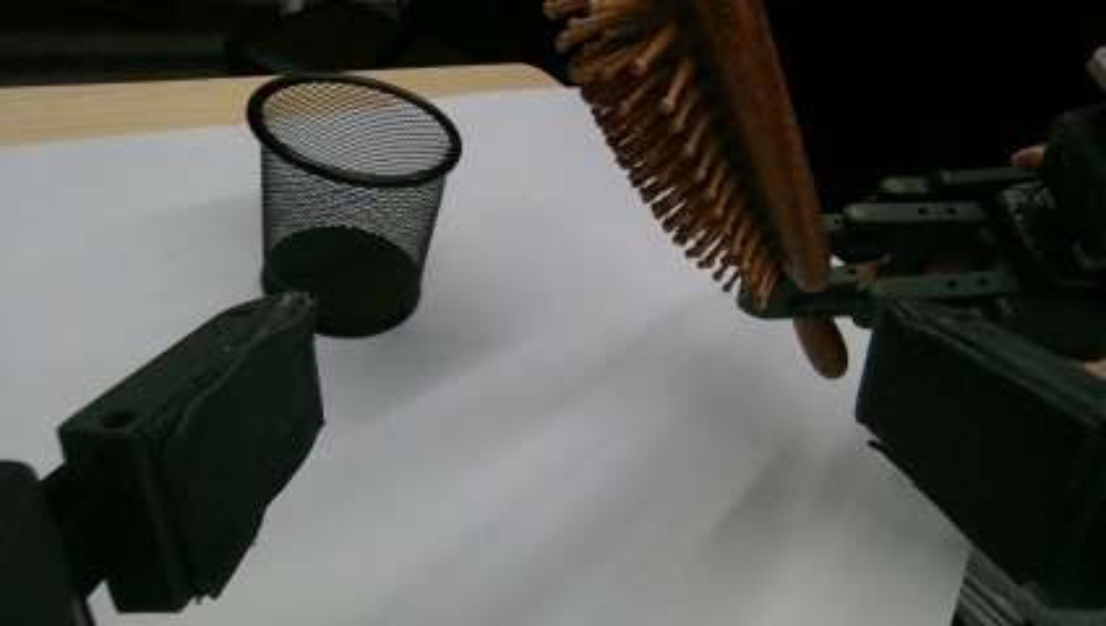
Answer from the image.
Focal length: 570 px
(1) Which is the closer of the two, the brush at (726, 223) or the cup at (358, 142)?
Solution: brush
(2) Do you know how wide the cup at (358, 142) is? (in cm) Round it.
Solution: 8
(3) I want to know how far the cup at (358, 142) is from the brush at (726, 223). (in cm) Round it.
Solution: 20
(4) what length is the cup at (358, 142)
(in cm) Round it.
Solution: 13
